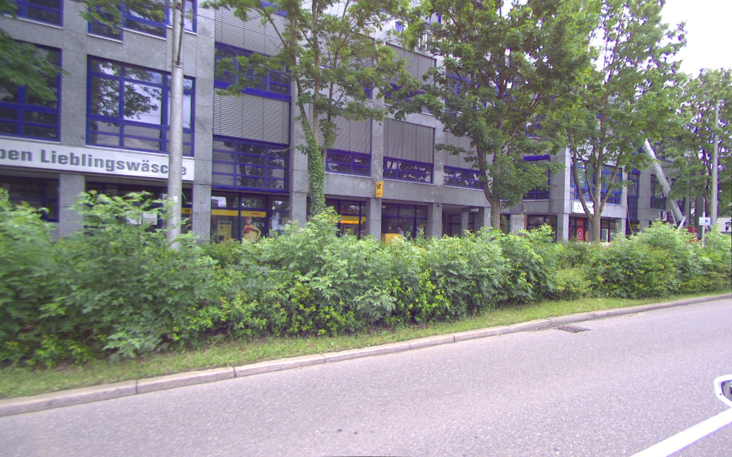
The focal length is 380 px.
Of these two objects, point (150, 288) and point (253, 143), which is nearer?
point (150, 288)

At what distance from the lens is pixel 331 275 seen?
18.4 feet

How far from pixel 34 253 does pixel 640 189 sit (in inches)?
1482

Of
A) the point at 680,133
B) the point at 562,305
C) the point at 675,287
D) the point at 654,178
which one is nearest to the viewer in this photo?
the point at 562,305

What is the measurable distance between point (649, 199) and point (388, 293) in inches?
1369

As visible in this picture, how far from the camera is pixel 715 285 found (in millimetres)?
11259

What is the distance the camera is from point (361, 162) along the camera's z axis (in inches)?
682

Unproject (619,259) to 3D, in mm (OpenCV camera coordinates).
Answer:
(6099, 675, 9138)

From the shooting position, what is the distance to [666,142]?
2810cm

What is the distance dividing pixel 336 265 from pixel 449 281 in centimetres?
222

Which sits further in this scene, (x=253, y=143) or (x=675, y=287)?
(x=253, y=143)

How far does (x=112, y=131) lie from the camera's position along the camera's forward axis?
12363 mm

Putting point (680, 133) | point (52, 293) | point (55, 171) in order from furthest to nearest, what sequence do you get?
point (680, 133) → point (55, 171) → point (52, 293)

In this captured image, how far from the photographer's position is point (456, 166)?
66.5ft

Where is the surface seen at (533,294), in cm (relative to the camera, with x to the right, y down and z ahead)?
(369, 135, 839)

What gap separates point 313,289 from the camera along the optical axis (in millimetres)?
5354

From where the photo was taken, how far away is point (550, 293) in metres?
8.66

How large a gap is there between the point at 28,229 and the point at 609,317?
9.29m

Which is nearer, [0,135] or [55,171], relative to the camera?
[0,135]

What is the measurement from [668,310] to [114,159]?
15.8 metres

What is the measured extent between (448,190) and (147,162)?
539 inches

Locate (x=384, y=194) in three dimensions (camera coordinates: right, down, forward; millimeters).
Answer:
(742, -1697, 17760)

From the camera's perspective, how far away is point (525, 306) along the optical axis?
7.60 m
